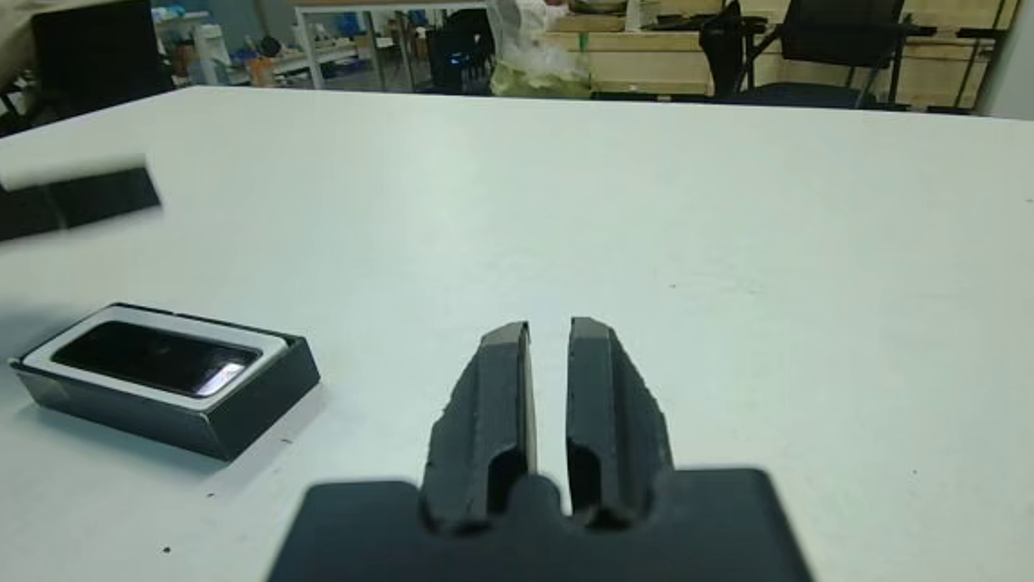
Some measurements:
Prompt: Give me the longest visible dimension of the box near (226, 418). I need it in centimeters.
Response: 11.1 cm

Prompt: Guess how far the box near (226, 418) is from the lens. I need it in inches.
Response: 7.1 in

